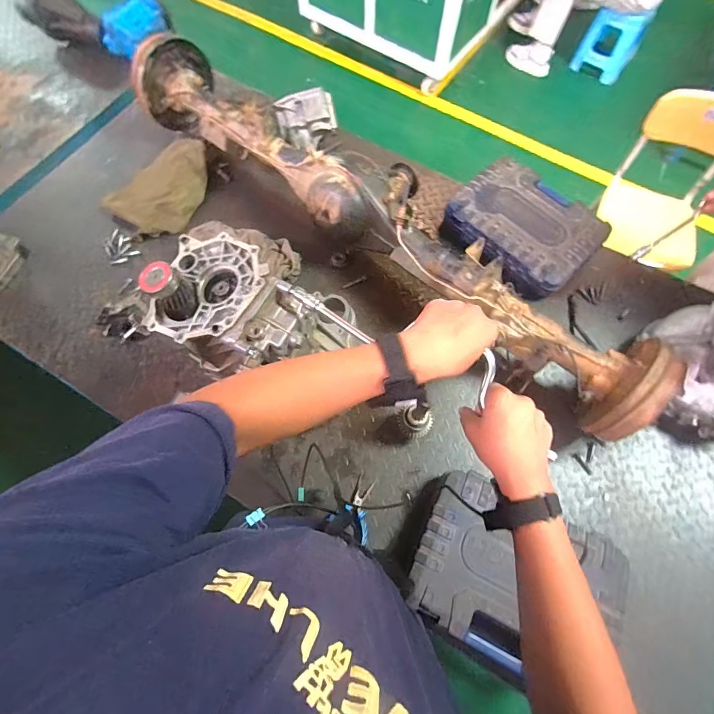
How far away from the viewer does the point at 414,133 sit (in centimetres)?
214.0

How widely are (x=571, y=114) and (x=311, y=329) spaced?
7.053ft

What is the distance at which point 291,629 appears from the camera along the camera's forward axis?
0.909ft

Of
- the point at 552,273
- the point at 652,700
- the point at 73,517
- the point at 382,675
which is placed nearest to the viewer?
the point at 73,517

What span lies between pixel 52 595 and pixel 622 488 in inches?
38.61

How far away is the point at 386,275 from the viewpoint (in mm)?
1018

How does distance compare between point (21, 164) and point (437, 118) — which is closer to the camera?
point (21, 164)

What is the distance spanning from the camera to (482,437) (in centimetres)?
44.4

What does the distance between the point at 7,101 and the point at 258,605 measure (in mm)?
1605

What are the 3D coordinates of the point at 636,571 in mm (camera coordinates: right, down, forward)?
(551, 422, 763)

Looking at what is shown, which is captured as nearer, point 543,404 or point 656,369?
point 656,369

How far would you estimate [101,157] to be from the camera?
112.6 cm

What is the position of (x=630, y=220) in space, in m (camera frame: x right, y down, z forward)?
(0.950, -0.475, 1.348)

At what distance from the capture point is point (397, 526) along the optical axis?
79.8 cm

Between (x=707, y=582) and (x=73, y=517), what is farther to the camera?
(x=707, y=582)

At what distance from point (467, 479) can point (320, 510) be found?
1.011ft

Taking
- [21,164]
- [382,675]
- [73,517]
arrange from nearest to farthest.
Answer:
1. [73,517]
2. [382,675]
3. [21,164]

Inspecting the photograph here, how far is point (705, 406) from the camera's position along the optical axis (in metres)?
0.80

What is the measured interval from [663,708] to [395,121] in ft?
7.95

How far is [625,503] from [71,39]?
198.1 cm

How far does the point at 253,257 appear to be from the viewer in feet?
1.94

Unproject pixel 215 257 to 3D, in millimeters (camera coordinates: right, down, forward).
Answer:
(-225, -157, 615)

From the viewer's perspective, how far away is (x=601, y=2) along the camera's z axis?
171.4 cm
